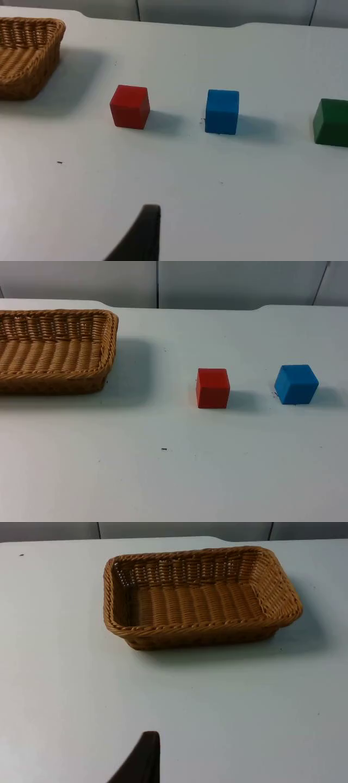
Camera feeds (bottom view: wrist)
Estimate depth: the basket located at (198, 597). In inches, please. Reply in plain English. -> The estimated depth of the basket located at (198, 597) from the camera is 23.8 in.
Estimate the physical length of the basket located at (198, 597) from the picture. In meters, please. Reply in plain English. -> End to end, the basket located at (198, 597) spans about 0.297 m.
